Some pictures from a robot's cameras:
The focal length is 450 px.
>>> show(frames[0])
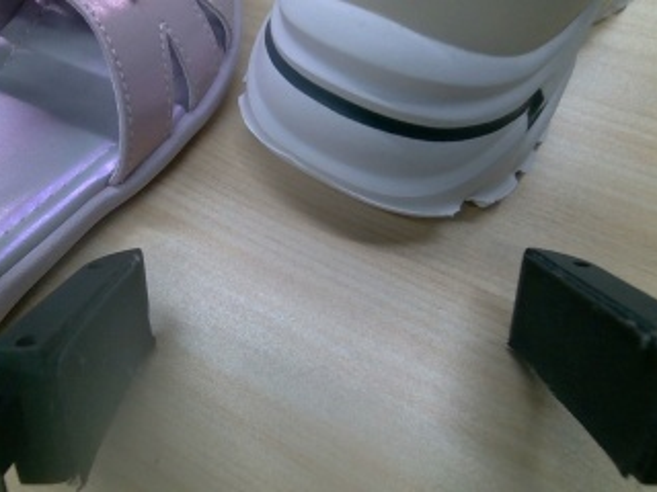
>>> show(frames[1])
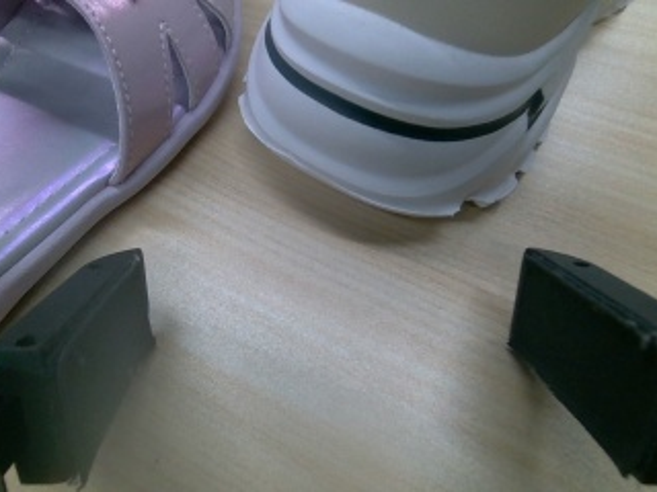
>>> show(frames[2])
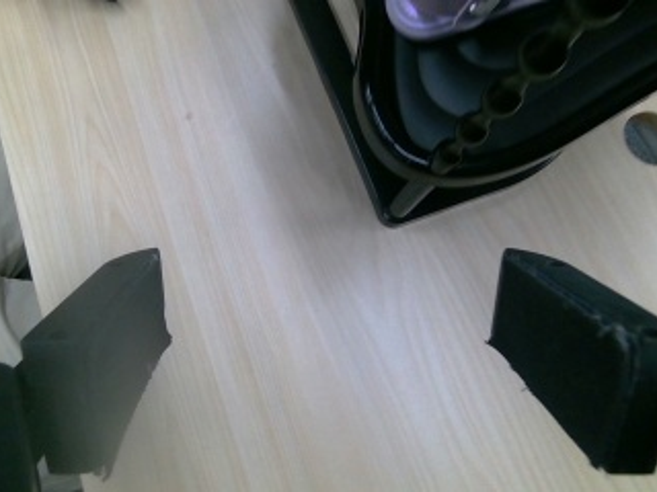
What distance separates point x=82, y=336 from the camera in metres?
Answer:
0.064
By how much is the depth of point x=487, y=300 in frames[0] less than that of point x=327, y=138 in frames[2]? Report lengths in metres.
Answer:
0.258
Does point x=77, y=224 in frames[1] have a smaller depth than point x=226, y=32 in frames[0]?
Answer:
yes
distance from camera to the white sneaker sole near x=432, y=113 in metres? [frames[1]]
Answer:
0.090
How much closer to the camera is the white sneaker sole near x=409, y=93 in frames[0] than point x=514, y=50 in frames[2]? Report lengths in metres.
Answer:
0.166
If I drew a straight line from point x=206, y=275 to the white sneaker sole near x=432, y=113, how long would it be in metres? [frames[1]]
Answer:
0.062
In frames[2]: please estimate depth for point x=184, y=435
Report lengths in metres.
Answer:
0.308
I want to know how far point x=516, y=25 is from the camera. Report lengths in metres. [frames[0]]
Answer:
0.084
